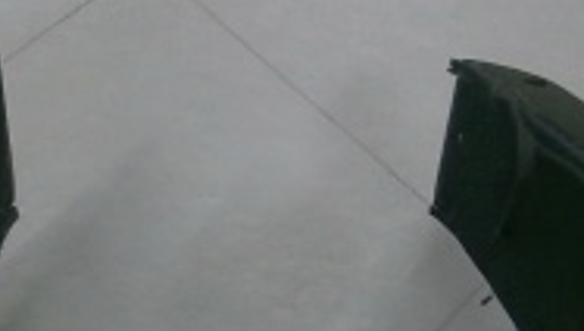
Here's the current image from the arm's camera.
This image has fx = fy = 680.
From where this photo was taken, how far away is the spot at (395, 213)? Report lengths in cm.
12.7 centimeters
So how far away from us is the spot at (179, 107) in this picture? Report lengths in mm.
131 millimeters
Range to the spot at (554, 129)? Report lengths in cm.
8.8 centimeters
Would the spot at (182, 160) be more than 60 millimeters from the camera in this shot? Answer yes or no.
yes
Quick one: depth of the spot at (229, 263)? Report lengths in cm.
11.9 centimeters
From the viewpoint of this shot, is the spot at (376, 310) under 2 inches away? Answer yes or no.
no
